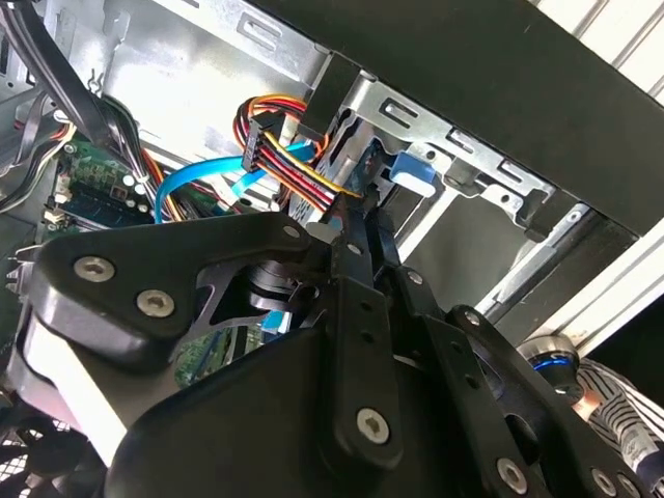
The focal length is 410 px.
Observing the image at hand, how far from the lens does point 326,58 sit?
117mm

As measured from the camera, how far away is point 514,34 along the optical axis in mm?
111

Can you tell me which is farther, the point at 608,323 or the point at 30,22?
the point at 608,323

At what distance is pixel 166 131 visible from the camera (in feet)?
0.978

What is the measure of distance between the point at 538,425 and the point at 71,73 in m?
0.198

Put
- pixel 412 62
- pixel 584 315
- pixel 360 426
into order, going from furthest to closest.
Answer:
pixel 584 315 → pixel 412 62 → pixel 360 426

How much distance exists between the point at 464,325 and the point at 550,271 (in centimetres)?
6.6

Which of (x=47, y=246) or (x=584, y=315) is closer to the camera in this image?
(x=47, y=246)

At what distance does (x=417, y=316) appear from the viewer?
4.13 inches

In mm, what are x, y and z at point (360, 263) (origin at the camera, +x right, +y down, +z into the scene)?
(8, 4, 115)

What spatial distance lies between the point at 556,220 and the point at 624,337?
2.190ft

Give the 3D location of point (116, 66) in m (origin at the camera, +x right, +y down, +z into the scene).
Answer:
(-0.143, -0.121, 0.273)

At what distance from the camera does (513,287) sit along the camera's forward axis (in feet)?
0.553

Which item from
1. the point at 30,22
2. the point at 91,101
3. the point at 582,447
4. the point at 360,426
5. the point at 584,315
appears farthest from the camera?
the point at 584,315

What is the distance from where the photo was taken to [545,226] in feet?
0.495

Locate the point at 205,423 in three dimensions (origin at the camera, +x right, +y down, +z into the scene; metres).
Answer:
(-0.018, 0.026, 0.059)

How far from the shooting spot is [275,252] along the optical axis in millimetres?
103

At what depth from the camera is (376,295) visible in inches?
3.85

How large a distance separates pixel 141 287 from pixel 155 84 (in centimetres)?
25.5

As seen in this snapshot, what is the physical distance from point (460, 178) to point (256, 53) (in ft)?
0.289

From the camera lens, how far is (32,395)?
0.074m

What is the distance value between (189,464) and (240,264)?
0.049 m
